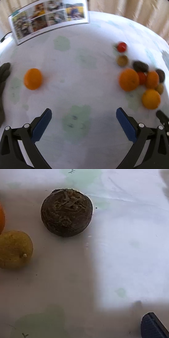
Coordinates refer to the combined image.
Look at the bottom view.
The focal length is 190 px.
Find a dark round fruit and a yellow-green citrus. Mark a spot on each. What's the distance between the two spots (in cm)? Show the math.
Dark round fruit: at (66, 213), depth ≈ 12.9 cm
Yellow-green citrus: at (11, 249), depth ≈ 11.5 cm
Gap across the image ≈ 4.3 cm
Depth gap = 12.9 - 11.5 = 1.4 cm
Distance = √(gap across the image² + depth gap²) = √(4.3² + 1.4²) = 4.5 cm
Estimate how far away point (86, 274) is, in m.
0.127
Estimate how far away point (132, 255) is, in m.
0.134
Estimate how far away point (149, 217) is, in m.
0.152
